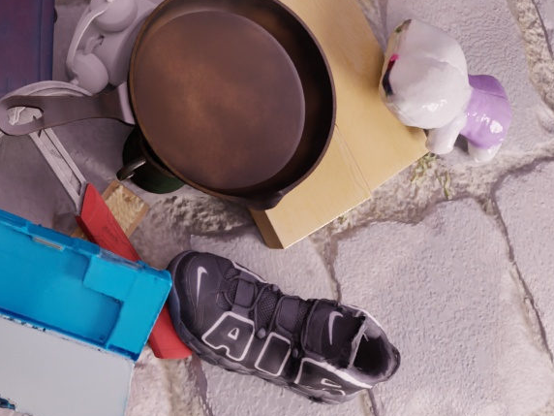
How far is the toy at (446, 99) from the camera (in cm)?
104.5
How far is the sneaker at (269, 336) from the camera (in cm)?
86.0
